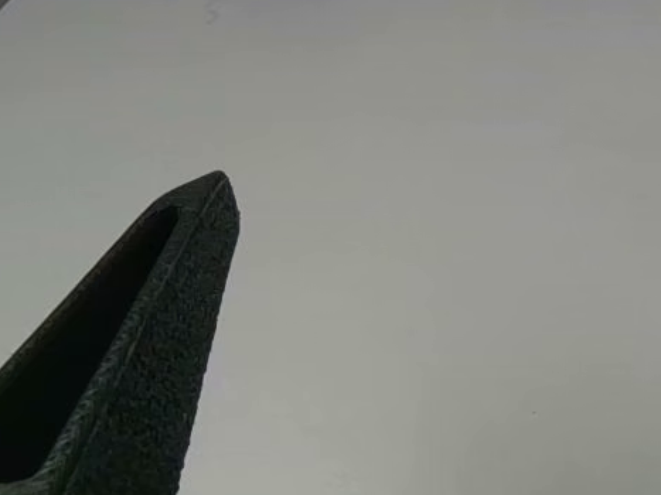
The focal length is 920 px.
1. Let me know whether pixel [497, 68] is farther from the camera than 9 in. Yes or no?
yes
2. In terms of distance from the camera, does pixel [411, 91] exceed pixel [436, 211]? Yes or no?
yes
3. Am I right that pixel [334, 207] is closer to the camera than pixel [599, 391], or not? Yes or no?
no
